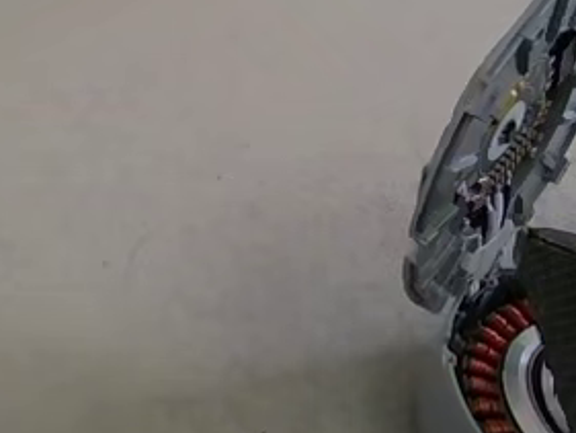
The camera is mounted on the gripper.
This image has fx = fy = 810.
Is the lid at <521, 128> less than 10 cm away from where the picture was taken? no
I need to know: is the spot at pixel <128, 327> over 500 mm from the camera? no
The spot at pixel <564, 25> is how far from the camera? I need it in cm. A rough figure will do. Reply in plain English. Looking through the camera, the spot at pixel <564, 25> is about 16 cm away.
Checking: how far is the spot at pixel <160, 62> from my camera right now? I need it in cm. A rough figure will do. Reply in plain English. The distance between the lens and the spot at pixel <160, 62> is 33 cm.
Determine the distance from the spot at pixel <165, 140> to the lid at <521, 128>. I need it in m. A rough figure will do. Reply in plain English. As the crow flies, the spot at pixel <165, 140> to the lid at <521, 128> is 0.15 m.
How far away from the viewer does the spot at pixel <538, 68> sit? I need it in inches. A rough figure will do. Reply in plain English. The estimated depth of the spot at pixel <538, 68> from the camera is 6 in.
